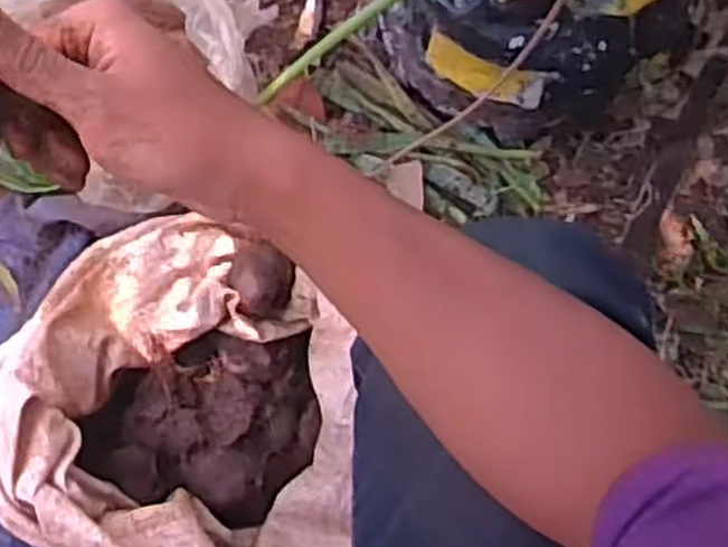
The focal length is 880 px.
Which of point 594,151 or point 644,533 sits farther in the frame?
point 594,151

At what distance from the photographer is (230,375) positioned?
0.843 metres

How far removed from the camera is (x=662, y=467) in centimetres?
37.3

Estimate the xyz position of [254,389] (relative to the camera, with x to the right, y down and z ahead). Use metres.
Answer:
(-0.103, 0.109, 0.814)

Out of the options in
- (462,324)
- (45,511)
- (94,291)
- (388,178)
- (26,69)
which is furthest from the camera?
(388,178)

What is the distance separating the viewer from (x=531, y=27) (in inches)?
31.10

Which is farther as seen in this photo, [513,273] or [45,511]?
[45,511]

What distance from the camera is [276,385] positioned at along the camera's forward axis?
0.840 meters

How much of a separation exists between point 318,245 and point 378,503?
0.580 ft

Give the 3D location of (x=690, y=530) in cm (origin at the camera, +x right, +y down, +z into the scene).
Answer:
(12.4, 9.8, 34.1)

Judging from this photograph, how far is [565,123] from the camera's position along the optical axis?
0.979 metres

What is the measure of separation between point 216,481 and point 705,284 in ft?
1.852

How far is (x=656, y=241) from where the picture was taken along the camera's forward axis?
3.232 feet

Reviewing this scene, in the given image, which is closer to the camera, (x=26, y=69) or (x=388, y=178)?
(x=26, y=69)

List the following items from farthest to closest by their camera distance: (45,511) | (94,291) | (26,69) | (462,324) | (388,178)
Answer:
(388,178) > (94,291) > (45,511) > (462,324) > (26,69)

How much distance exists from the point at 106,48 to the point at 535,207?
671mm

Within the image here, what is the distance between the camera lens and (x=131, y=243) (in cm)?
82.6

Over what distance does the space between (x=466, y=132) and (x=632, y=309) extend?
513 mm

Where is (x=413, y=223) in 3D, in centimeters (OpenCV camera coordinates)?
(2.0, -2.1, 37.9)

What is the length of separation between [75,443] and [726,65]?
31.62 inches

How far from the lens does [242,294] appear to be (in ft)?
2.658

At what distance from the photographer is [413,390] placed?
0.403 metres

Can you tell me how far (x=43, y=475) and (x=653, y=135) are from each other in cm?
72.8
